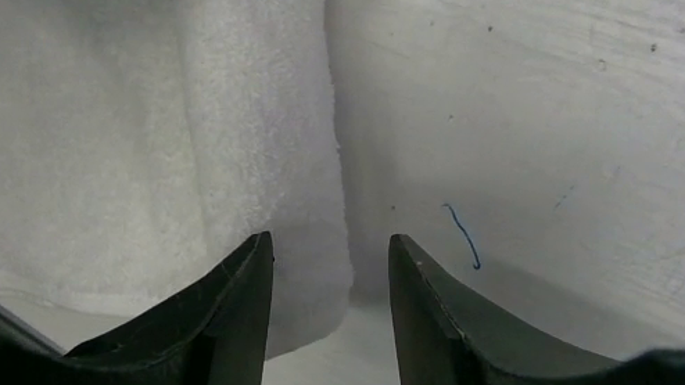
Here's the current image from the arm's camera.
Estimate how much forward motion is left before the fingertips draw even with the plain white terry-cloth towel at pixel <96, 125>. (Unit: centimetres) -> It's 7.1 cm.
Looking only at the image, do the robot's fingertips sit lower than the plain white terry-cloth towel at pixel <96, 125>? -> Yes.
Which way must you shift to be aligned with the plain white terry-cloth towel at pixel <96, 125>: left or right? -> Looks like left.
